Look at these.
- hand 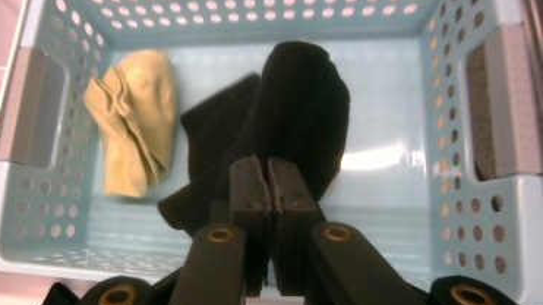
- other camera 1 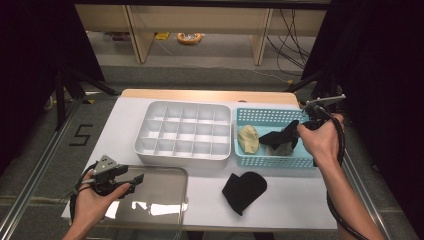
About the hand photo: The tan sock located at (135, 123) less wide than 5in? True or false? true
